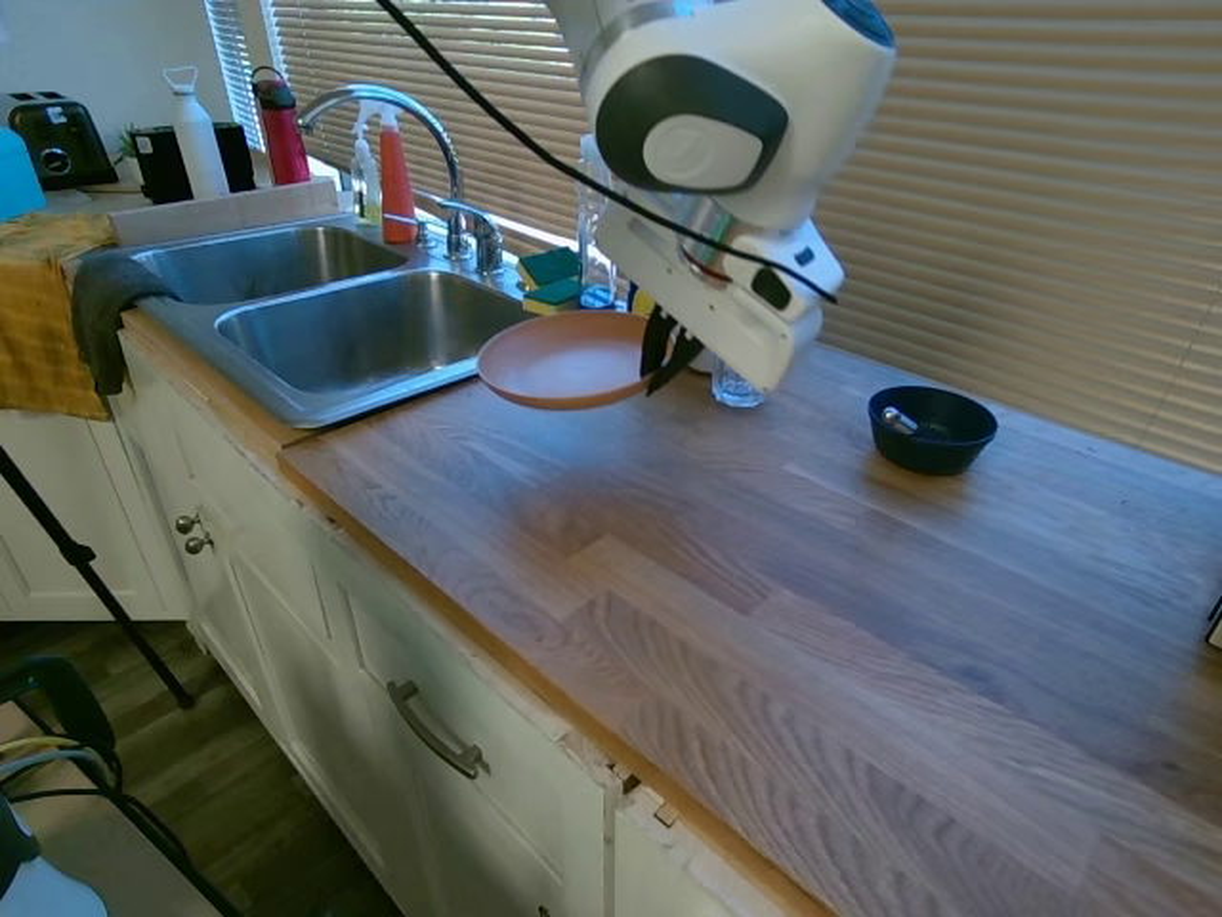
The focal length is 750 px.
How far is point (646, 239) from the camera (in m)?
0.581
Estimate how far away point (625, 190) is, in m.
0.569
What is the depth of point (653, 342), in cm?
63.6
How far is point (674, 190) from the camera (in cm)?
43.8
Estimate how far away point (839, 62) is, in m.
0.407
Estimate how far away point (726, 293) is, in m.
0.556
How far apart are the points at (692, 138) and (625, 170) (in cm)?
4.3
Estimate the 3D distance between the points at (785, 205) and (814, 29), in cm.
10.5
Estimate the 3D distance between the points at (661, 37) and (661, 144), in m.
0.052
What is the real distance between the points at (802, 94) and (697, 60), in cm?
6.8
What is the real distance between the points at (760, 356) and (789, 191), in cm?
12.6
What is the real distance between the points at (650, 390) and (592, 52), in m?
0.300
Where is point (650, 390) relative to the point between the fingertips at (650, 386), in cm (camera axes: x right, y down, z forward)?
-0.1, 0.5, -1.4
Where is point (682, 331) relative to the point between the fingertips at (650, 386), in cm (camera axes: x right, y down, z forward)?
2.2, -3.8, -7.3
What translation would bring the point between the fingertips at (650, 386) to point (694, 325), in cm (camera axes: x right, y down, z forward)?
2.9, -3.9, -9.4
